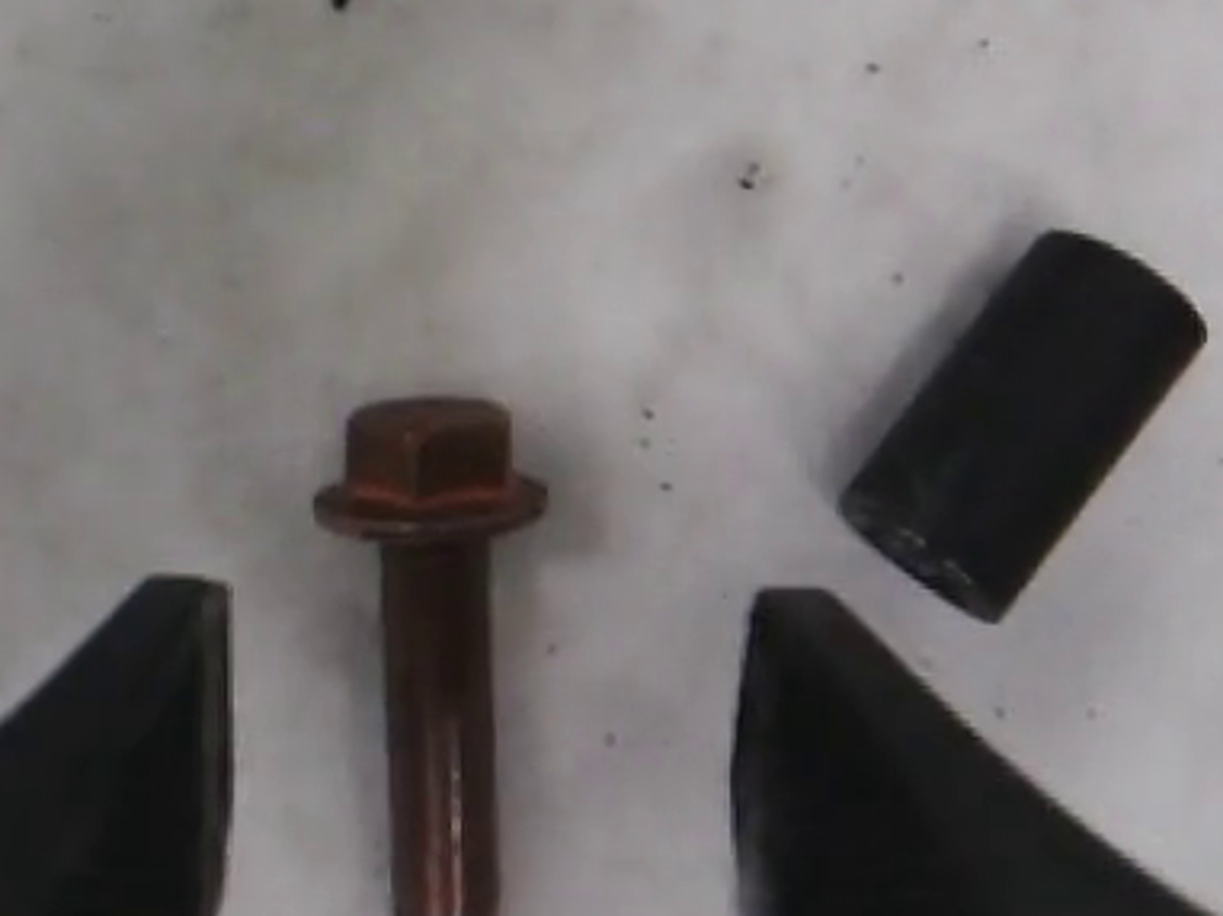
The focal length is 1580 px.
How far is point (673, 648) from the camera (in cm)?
15.1
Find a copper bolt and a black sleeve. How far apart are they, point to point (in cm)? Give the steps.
Copper bolt: pixel (430, 757), depth: about 13.9 cm
Black sleeve: pixel (1022, 421), depth: about 14.3 cm
Gap across the image: about 6.1 cm
Depth gap = 14.3 - 13.9 = 0.4 cm
Distance = sqrt(gap across the image^2 + depth gap^2) = sqrt(6.1^2 + 0.4^2) = 6.1 cm
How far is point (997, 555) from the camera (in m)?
0.141
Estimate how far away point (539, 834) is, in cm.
14.8
